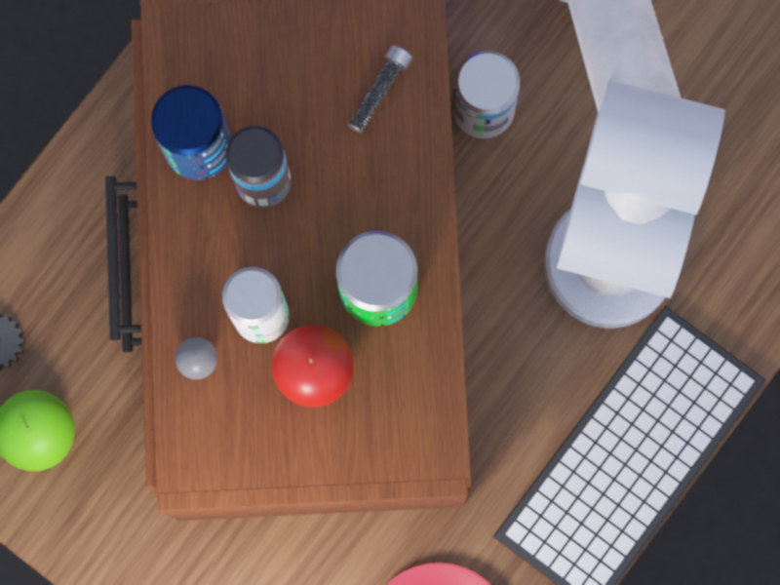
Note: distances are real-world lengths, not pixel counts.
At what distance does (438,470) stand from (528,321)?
285mm

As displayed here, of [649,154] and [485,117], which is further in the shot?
[485,117]

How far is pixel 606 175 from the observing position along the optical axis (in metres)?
2.070

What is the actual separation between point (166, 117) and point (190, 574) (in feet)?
1.716

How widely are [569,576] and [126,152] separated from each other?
646 millimetres

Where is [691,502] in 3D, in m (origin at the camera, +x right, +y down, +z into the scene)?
(0.422, 0.294, 3.115)

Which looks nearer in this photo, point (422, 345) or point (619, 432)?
point (422, 345)

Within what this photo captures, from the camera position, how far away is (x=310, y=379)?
205.6 centimetres

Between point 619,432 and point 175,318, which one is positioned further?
point 619,432

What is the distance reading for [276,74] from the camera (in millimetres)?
2169

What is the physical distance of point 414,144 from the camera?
7.078 ft

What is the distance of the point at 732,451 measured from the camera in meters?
3.125

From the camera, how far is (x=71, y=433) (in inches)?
89.67

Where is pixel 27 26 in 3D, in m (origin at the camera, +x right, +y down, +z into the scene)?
(-0.525, -0.385, 3.227)

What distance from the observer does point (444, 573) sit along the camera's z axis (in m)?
2.284

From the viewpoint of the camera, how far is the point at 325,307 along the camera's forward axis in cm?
213.4

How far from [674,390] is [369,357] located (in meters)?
0.366
